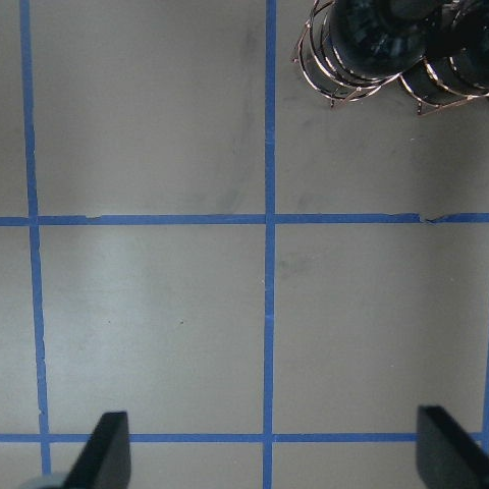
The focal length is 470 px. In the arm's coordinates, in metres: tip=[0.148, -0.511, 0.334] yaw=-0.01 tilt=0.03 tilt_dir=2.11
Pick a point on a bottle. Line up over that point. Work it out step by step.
Bottle: at (378, 36)
Spot straight below the gripper: (252, 279)
Gap right in the image ≈ 0.079 m
Gap up in the image ≈ 0.179 m
Image right, in the arm's axes = (cos(yaw), sin(yaw)) = (cos(-0.01), sin(-0.01)) = (1.000, -0.010)
Image up, in the arm's axes = (-sin(yaw), cos(yaw)) = (0.010, 1.000)
Move = gap right * image right + gap up * image up = 0.079 * (1.000, -0.010) + 0.179 * (0.010, 1.000) = (0.081, 0.178) m
Goal = tip + move = (0.148, -0.511) + (0.081, 0.178) = (0.229, -0.333) m
Length of the move = sqrt(0.081^2 + 0.178^2) = 0.196 m
Lined up already (within 0.02 m)? 0.196 >= 0.02, so no
